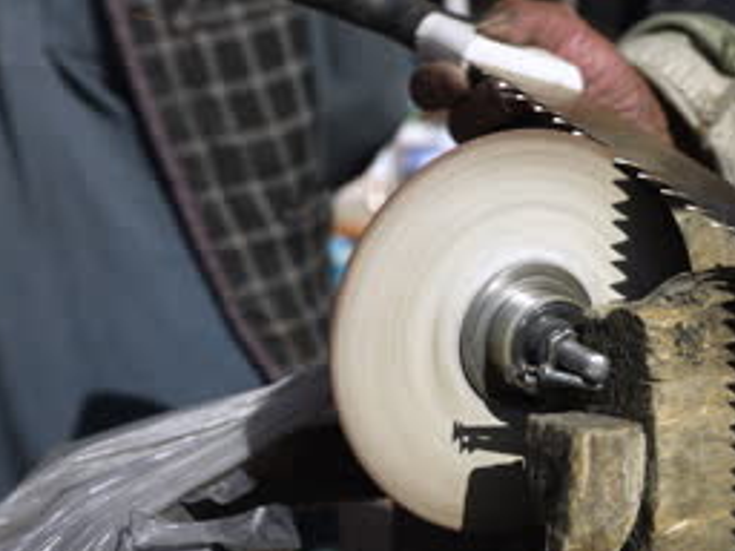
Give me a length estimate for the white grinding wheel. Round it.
17 centimetres end to end.

